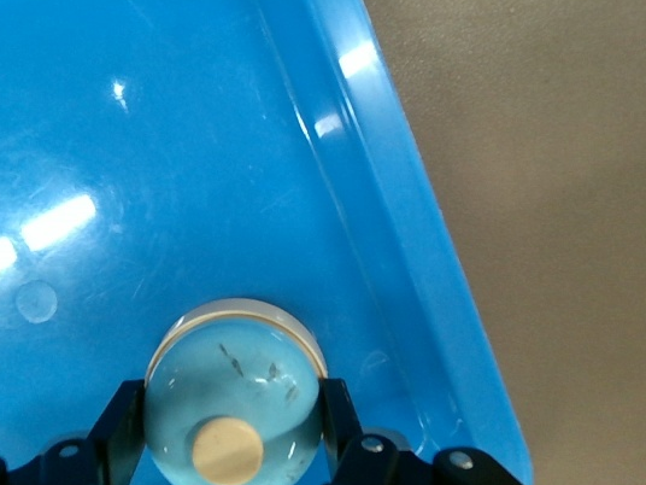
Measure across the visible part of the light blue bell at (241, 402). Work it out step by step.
True size ≈ 5.2 cm
Edges: (145, 399), (317, 406)
Apparent size = √((317 − 145)² + (406 − 399)²) = 172 px
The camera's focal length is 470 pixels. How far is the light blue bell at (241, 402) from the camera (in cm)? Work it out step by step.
Depth = focal length × true size ÷ apparent size = 470 × 5.2 ÷ 172 = 14.2 cm
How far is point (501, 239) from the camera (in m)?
0.163
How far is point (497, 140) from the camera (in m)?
0.159
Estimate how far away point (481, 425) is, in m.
0.138
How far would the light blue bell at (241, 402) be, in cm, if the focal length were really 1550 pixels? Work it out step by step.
Depth = focal length × true size ÷ apparent size = 1550 × 5.2 ÷ 172 = 46.9 cm
